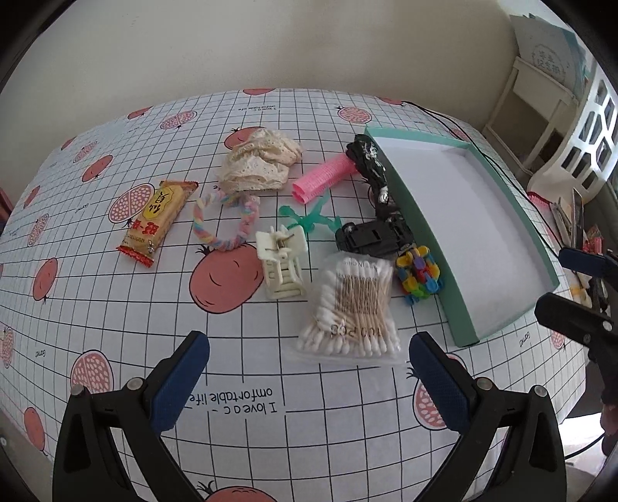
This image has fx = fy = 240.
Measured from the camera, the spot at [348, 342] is 6.1 in away.
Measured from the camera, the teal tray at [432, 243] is 8.0 in away.
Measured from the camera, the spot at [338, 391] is 6.4 in away.
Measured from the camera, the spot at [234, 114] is 13.3 in away.
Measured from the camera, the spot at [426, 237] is 8.3 in away.
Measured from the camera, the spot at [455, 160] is 12.9 in away.
